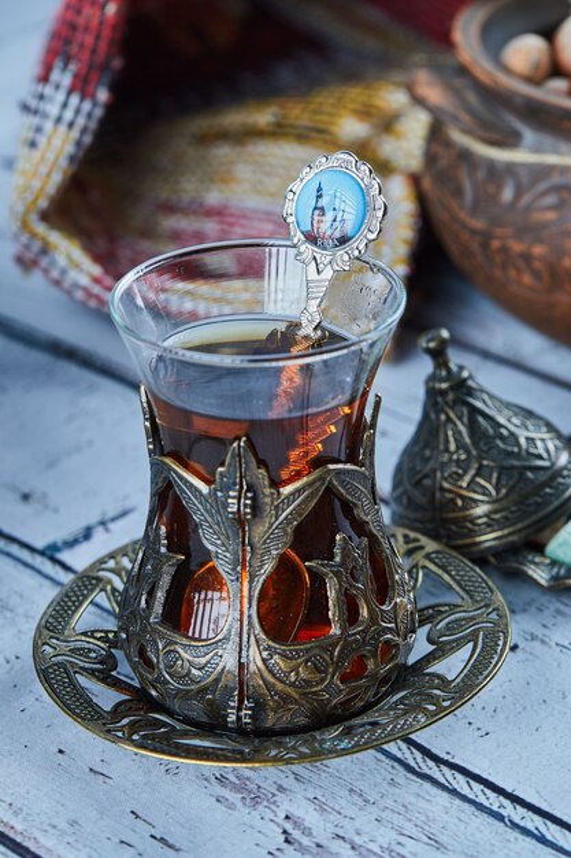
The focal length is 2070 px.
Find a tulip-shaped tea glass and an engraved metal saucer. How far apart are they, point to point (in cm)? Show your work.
Tulip-shaped tea glass: at (259, 491), depth ≈ 42.5 cm
Engraved metal saucer: at (396, 713), depth ≈ 43.2 cm
Offset across the image ≈ 5.5 cm
Depth offset = 43.2 − 42.5 = 0.7 cm
Straight-line distance = √(offset across the image² + depth offset²) = √(5.5² + 0.7²) = 5.5 cm
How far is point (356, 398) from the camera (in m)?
0.433
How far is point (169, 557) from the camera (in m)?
0.440
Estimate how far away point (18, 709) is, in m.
0.471
